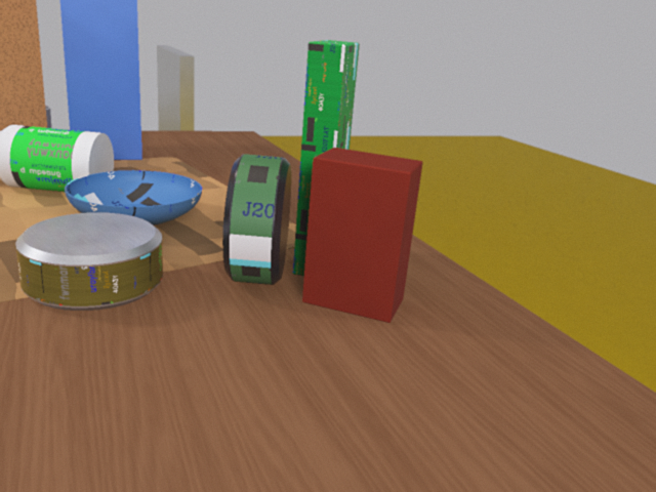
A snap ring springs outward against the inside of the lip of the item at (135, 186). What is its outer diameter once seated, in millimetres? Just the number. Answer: 105
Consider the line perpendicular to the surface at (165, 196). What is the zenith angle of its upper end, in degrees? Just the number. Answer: 34
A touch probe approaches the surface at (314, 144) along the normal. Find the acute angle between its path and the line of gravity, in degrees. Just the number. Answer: 90
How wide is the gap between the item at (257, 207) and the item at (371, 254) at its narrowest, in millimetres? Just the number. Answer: 16
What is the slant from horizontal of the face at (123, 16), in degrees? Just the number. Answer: 90
